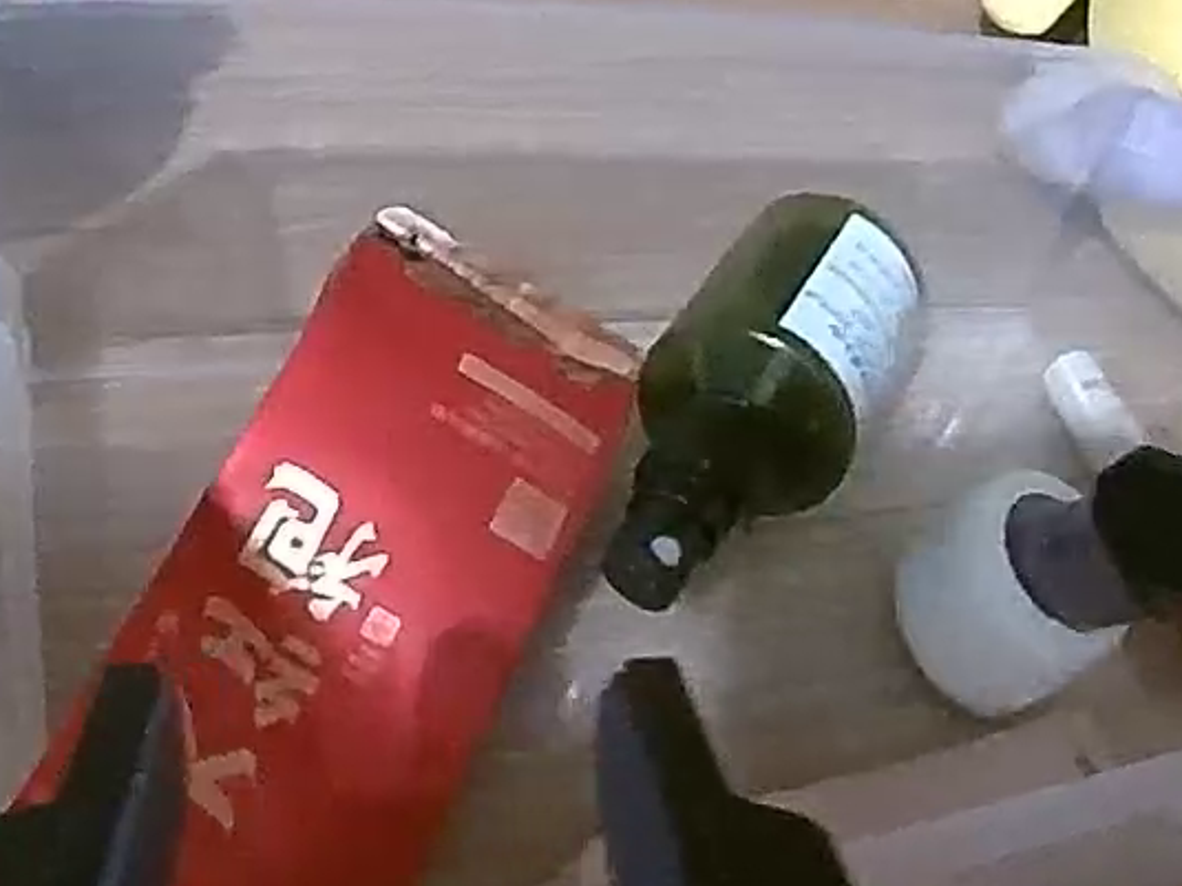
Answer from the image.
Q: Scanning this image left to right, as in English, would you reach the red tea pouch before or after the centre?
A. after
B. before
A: B
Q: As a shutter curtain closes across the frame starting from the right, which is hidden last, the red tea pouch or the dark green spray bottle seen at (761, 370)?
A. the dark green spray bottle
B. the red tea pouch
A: B
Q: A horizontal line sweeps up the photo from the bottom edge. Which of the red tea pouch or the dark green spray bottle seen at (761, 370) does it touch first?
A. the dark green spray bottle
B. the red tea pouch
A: B
